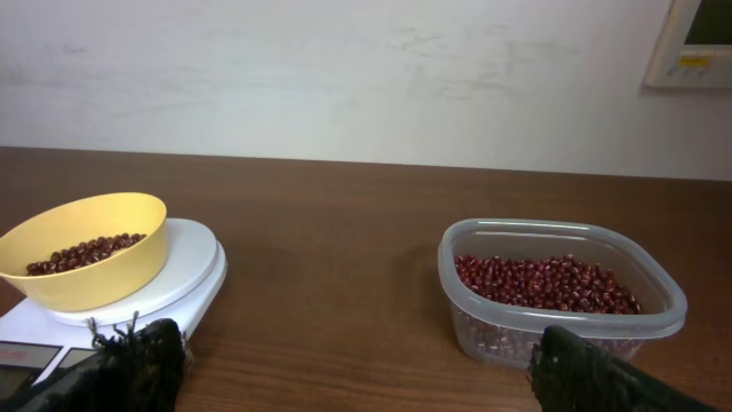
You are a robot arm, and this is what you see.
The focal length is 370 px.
* **axial distance tip to the yellow bowl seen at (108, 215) (meters):** 0.238
* **sideways alignment to the yellow bowl (meters):** left 0.242
* **gripper advance to level with the scale seen at (44, 335) (meters):** 0.139
* **lateral correction for the scale seen at (44, 335):** left
